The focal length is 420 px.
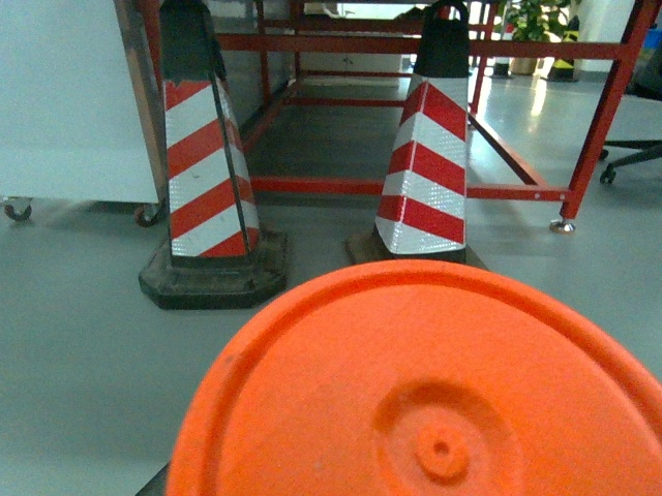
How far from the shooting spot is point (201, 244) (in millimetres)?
989

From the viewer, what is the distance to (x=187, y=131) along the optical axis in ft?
2.901

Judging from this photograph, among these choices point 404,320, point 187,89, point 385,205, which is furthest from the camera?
point 385,205

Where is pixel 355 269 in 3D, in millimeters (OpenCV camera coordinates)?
(4, 3, 104)

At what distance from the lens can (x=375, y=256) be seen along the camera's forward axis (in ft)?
3.762

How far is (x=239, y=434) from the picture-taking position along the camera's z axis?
8.8 centimetres

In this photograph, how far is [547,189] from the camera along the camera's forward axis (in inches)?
51.78

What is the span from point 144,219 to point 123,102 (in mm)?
366

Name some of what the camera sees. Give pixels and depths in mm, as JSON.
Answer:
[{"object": "orange round disc", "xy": [433, 393], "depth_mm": 90}]

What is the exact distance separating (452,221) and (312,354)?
975 millimetres

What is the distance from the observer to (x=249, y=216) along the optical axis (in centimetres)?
103.1

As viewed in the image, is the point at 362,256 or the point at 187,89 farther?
the point at 362,256

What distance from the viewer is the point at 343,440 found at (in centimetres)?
8.4

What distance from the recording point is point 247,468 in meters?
0.084

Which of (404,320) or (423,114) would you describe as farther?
(423,114)

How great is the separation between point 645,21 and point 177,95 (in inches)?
45.20

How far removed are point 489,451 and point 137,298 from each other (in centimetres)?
109.4

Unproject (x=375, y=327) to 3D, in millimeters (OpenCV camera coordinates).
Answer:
(9, 17, 103)
